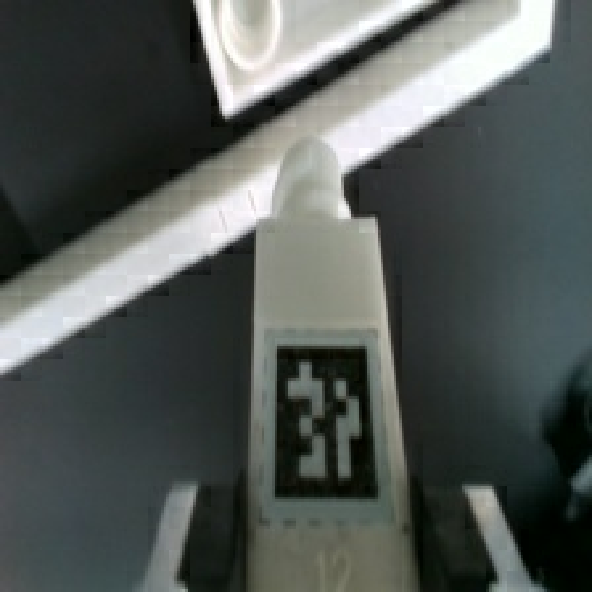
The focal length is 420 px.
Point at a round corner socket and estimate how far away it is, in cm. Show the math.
Pixel: (252, 43)
Edges: (220, 35), (278, 35)
Span in the image = 278 - 220 = 58 px
Real span: about 3.2 cm
Depth = focal length * real span / span in the image = 420 * 3.2 / 58 = 23.2 cm
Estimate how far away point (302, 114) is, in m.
0.269
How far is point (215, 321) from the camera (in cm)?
33.0
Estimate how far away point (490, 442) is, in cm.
44.2
